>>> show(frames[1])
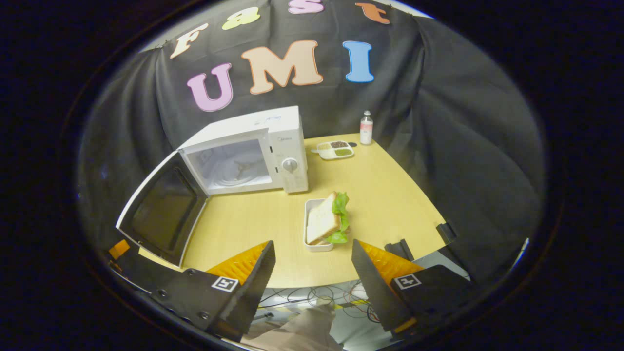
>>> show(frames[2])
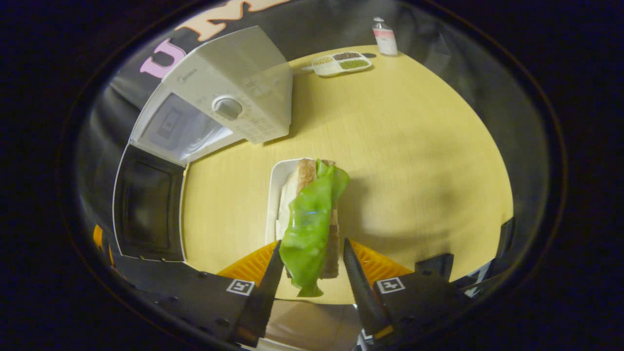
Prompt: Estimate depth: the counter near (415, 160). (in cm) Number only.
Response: 19.4

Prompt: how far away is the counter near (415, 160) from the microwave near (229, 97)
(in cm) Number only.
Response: 28.3

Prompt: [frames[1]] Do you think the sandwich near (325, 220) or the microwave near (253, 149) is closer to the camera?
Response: sandwich

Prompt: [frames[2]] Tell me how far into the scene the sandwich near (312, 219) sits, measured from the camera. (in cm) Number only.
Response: 10.5

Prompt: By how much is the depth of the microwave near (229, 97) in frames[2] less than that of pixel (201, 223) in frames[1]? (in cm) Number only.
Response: 27.8

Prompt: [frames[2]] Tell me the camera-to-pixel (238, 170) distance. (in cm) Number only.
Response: 31.5

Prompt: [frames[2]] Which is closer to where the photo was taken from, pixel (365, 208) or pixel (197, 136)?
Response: pixel (365, 208)

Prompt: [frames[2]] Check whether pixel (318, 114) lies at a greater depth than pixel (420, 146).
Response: Yes

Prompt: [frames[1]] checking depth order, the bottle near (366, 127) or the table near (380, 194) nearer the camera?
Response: table

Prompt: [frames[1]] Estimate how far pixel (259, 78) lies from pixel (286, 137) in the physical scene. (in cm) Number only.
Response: 50.2

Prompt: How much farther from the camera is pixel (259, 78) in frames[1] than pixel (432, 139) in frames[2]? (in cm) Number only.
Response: 37.5

